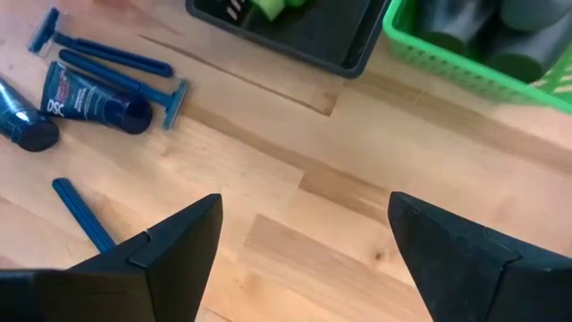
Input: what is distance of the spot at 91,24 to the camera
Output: 24.1 cm.
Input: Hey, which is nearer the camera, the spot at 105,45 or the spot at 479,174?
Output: The spot at 479,174.
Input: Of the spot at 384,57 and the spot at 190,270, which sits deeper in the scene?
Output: The spot at 384,57.
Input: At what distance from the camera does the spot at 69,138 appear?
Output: 24.5 cm.
